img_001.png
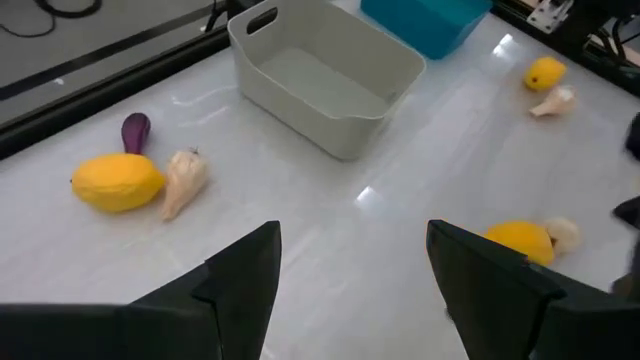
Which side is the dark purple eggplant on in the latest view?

left

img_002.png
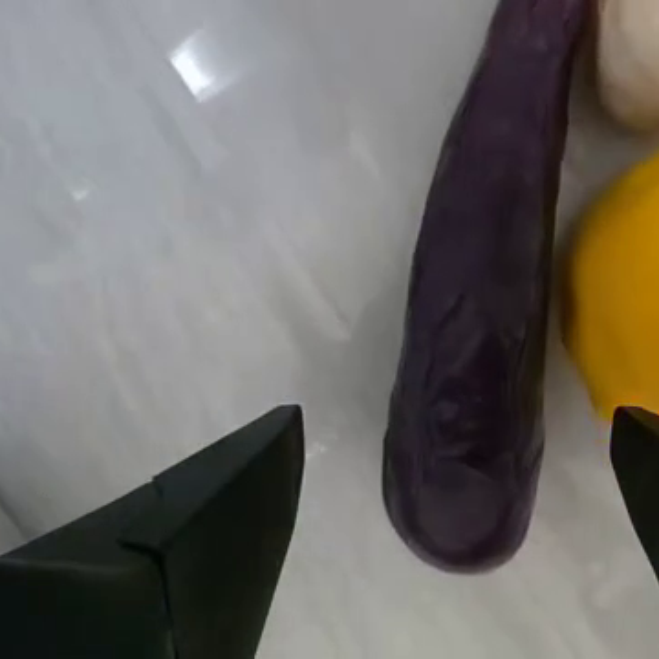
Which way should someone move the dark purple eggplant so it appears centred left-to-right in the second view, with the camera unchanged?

left

